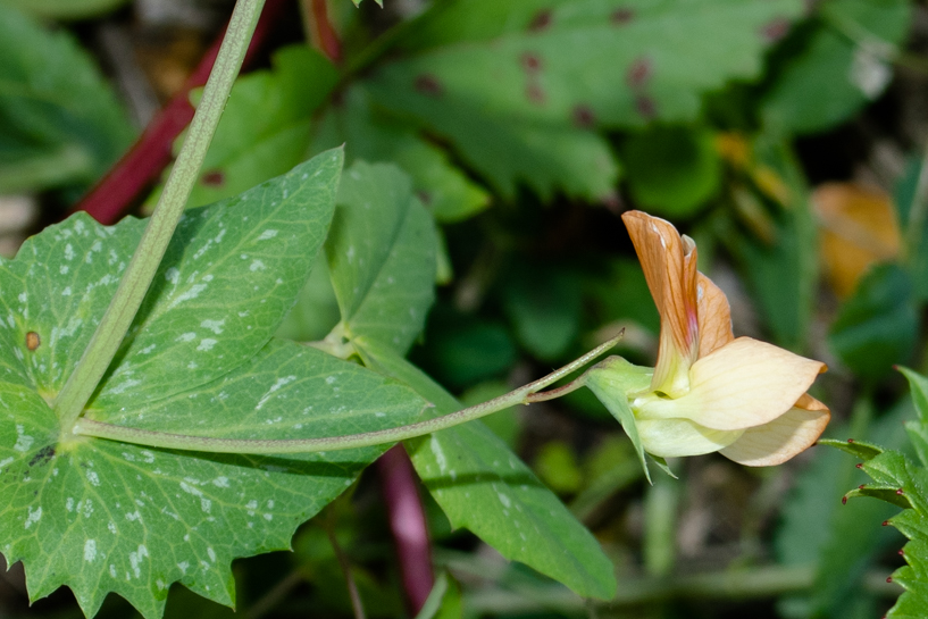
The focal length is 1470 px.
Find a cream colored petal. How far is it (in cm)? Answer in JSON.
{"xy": [738, 386], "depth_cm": 11.6}
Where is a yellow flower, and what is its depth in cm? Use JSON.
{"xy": [716, 368], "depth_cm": 11.9}
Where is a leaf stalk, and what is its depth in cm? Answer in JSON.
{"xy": [344, 442], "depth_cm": 11.6}
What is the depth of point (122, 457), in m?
0.123
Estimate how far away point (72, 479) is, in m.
0.123
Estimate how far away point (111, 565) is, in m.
0.121
